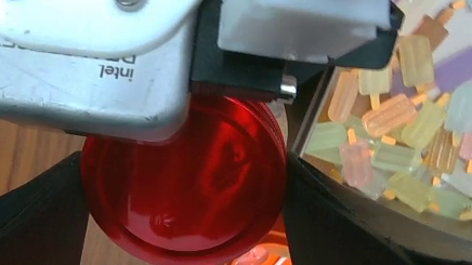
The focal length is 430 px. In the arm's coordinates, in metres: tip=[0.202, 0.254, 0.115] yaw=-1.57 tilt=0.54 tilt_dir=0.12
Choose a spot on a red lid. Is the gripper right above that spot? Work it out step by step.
Red lid: at (185, 202)
Going straight down, the gripper lands at: (184, 160)
Offset right in the picture ~ 0.002 m
Offset up in the picture ~ -0.001 m
Picture right, in the arm's axes = (cos(yaw), sin(yaw)) = (cos(-1.57), sin(-1.57)) = (0.001, -1.000)
Picture up, in the arm's axes = (-sin(yaw), cos(yaw)) = (1.000, 0.001)
Move = offset right * picture right + offset up * picture up = 0.002 * (0.001, -1.000) + (-0.001) * (1.000, 0.001) = (-0.001, -0.002) m
Target = tip + move = (0.202, 0.254) + (-0.001, -0.002) = (0.201, 0.252) m
Length of the move = sqrt((-0.001)**2 + (-0.002)**2) = 0.002 m
Lined up (within 0.02 m)? 0.002 < 0.02, so yes
